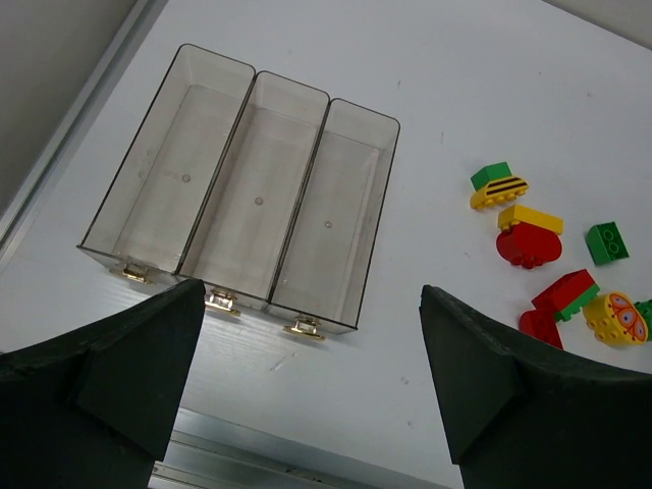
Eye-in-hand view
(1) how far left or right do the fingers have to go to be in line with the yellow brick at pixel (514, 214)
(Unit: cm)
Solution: 21.7 centimeters right.
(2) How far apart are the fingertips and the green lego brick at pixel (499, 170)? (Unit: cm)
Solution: 39.1 centimeters.
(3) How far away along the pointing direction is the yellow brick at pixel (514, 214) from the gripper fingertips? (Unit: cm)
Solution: 23.5 centimeters.
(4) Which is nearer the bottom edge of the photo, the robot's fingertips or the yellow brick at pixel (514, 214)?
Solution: The robot's fingertips.
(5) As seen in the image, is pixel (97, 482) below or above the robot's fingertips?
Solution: Below.
